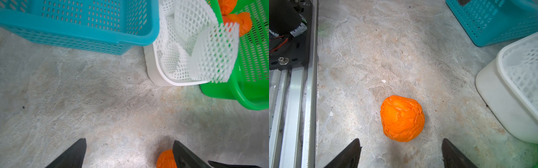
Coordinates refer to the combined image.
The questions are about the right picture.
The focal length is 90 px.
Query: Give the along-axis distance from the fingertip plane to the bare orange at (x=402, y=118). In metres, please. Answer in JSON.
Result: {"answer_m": 0.026}
